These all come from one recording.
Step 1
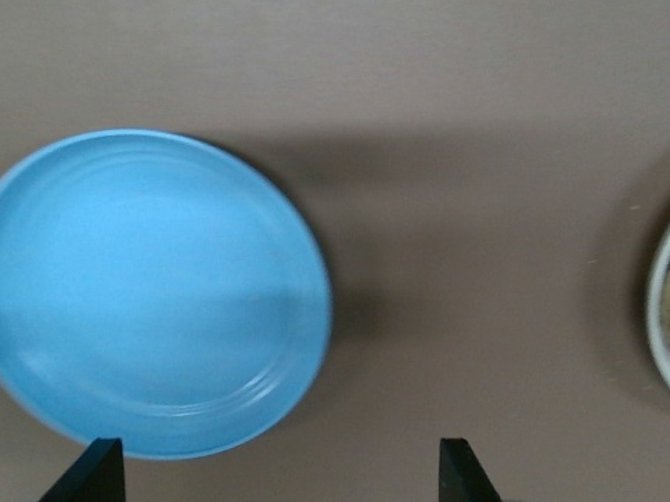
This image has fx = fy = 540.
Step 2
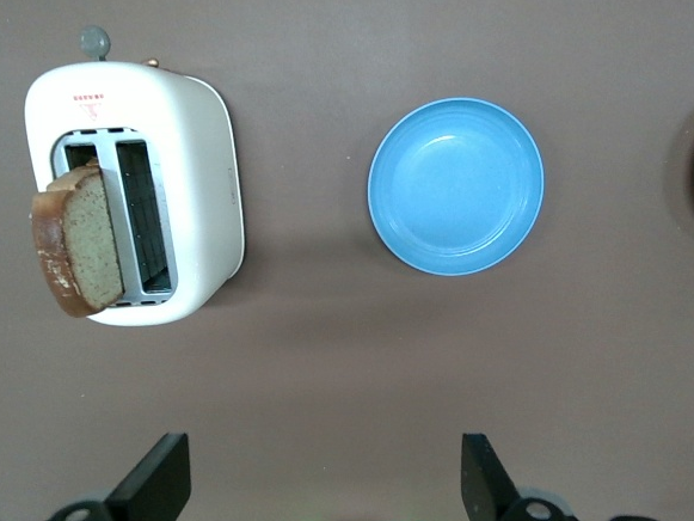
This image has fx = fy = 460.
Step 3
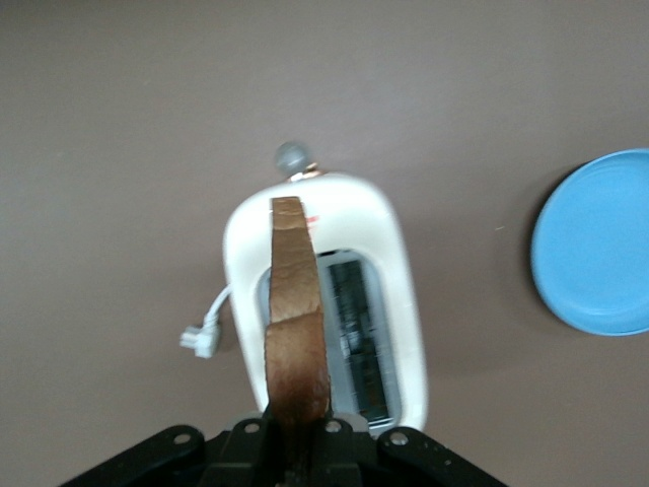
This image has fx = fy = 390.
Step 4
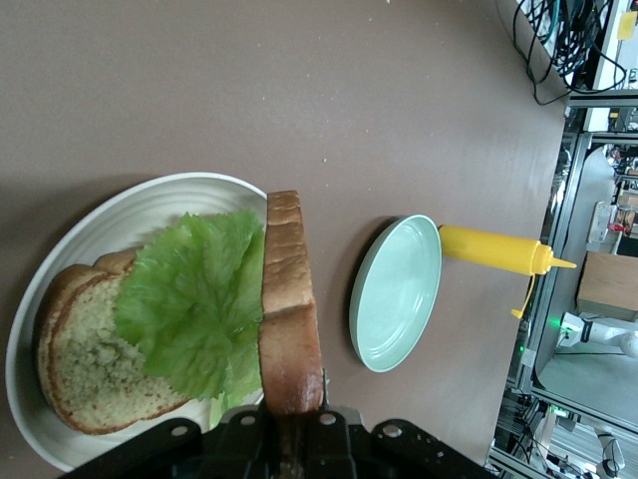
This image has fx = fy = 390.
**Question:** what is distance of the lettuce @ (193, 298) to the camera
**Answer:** 23.6 cm

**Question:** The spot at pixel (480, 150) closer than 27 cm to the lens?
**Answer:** No

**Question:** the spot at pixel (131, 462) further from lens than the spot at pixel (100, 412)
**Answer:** No

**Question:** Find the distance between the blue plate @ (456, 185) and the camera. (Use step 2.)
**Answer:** 53.4 cm

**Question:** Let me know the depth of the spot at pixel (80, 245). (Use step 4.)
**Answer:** 20.5 cm

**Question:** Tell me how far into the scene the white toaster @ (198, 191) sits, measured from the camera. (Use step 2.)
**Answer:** 39.9 cm

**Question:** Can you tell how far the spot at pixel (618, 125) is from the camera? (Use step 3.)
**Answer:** 40.9 cm

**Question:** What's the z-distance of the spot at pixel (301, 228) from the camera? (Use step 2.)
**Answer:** 55.2 cm

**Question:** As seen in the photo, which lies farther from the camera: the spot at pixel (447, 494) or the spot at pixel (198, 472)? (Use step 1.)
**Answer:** The spot at pixel (198, 472)

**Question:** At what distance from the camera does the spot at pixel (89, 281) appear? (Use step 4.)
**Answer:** 20.4 cm

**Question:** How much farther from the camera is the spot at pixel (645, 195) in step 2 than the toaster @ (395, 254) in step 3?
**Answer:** 26.3 cm

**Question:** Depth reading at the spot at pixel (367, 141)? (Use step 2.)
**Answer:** 52.6 cm

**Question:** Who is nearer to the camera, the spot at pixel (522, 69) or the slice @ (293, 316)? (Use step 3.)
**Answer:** The slice @ (293, 316)

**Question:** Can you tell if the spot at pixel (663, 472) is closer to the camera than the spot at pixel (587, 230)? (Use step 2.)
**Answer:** No

